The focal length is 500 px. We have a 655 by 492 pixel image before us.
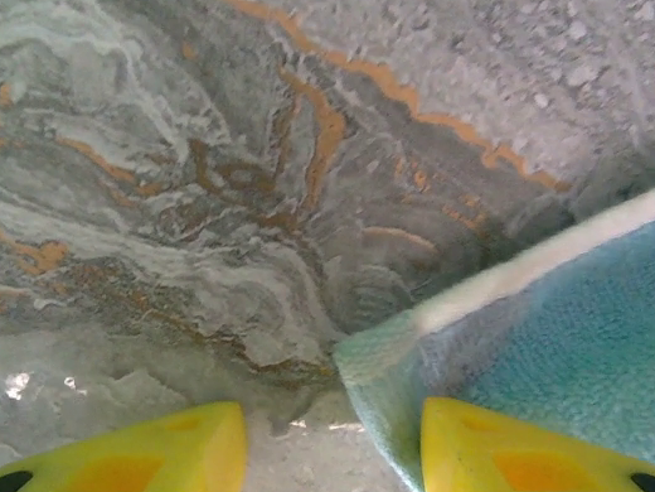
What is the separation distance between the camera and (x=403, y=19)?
8.0 cm

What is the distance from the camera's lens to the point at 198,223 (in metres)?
0.082

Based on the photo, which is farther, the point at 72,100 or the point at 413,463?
the point at 413,463

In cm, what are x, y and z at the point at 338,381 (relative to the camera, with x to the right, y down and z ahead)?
(0.2, 2.6, 9.4)

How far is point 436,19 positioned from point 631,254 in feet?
0.189

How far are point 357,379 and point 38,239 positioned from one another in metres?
0.059

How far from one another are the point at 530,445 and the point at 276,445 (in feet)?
0.152

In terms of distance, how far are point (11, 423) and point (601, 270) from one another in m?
0.110

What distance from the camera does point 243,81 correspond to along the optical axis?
7.8 cm

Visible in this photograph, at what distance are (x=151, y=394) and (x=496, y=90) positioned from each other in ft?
0.266

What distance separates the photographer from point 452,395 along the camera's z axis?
9.7cm

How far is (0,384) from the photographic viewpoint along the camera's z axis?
0.081 metres

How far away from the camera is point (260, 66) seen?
7.8cm

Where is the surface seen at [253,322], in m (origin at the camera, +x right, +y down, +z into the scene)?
(-0.013, 0.013, 0.088)

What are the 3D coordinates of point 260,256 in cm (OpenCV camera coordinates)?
(-1.2, 0.2, 8.5)

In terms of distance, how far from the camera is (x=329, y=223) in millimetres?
86

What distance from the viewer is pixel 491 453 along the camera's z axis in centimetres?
7.0

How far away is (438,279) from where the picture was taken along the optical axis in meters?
0.093

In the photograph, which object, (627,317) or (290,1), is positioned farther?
(627,317)

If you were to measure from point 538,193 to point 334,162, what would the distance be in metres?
0.040

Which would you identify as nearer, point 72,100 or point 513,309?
point 72,100
